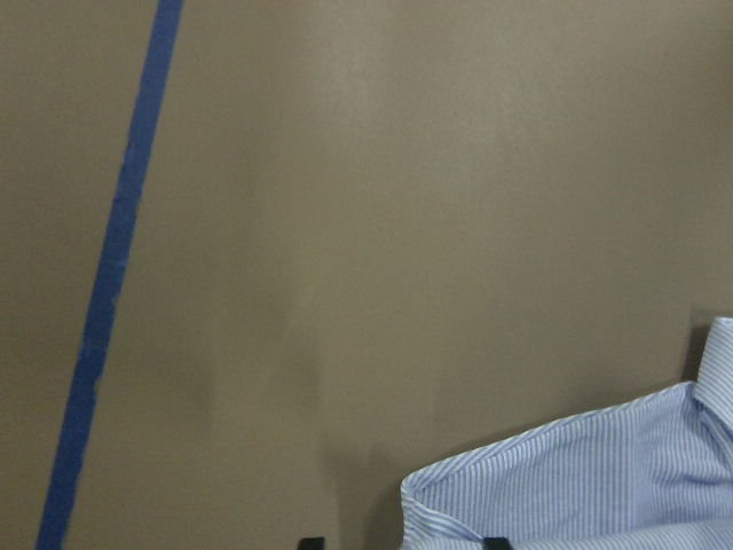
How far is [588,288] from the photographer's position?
26.2cm

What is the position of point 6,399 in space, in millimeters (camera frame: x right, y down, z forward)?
(-130, 44, 191)

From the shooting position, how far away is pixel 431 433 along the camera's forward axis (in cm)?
23.0

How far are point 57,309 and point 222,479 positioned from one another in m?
0.09

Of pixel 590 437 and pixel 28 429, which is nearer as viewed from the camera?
pixel 28 429

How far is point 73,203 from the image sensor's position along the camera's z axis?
0.21 m

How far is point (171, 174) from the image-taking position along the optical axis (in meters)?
0.22

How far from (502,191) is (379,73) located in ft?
0.27

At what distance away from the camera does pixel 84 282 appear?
20.4cm

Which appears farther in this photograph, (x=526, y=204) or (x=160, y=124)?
(x=526, y=204)

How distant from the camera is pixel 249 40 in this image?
23.6 centimetres

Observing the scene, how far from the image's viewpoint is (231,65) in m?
0.23

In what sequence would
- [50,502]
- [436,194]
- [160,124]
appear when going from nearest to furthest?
[50,502]
[160,124]
[436,194]

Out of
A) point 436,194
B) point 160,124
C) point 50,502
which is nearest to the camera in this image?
point 50,502

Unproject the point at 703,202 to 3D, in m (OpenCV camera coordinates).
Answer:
(0.183, -0.041, 0.289)

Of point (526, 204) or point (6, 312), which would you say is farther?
point (526, 204)

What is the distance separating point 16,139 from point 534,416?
246 mm

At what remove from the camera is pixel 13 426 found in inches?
7.50

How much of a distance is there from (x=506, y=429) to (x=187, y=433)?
0.14m

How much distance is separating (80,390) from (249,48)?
0.518ft

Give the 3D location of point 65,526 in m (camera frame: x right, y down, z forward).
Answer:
(-0.108, 0.089, 0.190)

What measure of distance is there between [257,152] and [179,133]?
3.2cm

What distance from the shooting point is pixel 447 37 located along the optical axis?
264 mm
